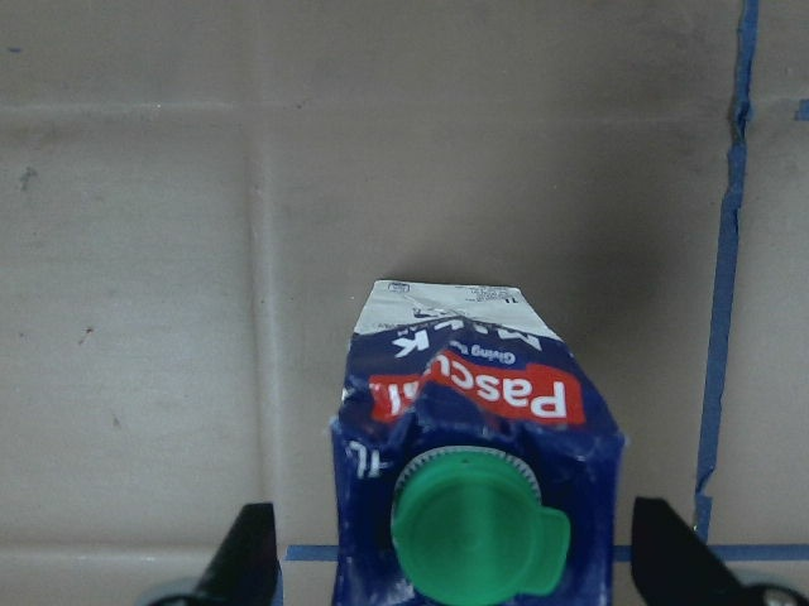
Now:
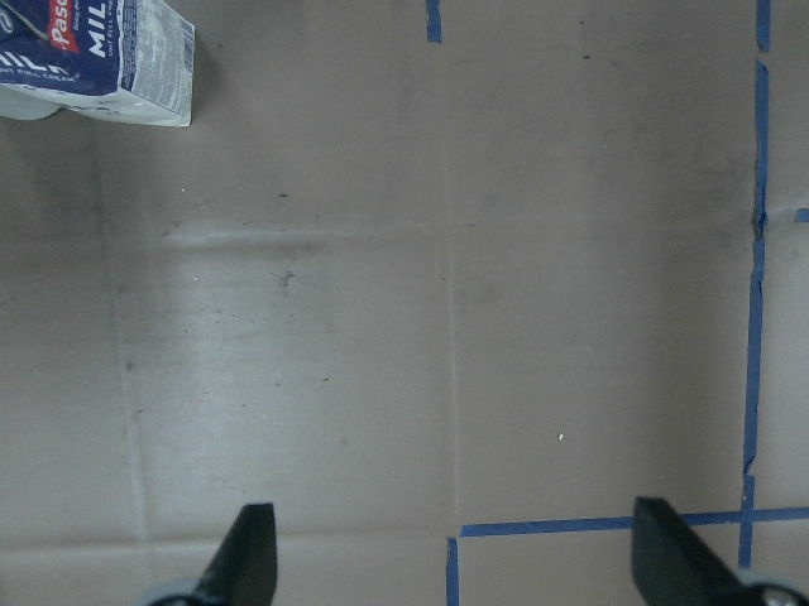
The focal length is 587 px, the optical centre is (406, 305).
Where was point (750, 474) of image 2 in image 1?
[705, 494]
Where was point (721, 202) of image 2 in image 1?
[681, 84]
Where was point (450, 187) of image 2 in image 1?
[265, 44]
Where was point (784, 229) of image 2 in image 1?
[777, 130]
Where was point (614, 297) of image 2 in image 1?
[514, 225]
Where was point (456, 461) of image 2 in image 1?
[280, 456]
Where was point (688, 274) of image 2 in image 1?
[626, 195]
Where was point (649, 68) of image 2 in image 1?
out of view
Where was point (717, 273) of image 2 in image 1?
[670, 195]
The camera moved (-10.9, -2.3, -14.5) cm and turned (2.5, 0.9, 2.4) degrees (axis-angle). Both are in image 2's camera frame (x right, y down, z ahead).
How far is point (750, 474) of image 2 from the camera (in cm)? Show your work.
In image 1: (705, 494)
Lens distortion: small
Without the rotation = (705, 494) rotated by (-2.5, -0.9, -2.4) degrees = (706, 508)
Parallax in x = 706 - 750 = -44 px
Pixels from centre = 706 - 406 = 300 px
Depth = (focal length × move right - pixels from centre × move ahead) / parallax = (587 × (-10.9) - 300 × (-14.5)) / (-44) = (-6398.3 - (-4350)) / (-44) = -2048.3 / (-44) = 46.6 cm
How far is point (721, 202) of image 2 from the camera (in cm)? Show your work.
In image 1: (681, 84)
Lens distortion: small
Without the rotation = (681, 84) rotated by (-2.5, -0.9, -2.4) degrees = (657, 103)
Parallax in y = 103 - 202 = -99 px
Pixels from centre = 103 - 305 = -202 px
Depth = (focal length × move down - pixels from centre × move ahead) / parallax = (587 × (-2.3) - (-202) × (-14.5)) / (-99) = (-1350.1 - 2929) / (-99) = -4279.1 / (-99) = 43.2 cm
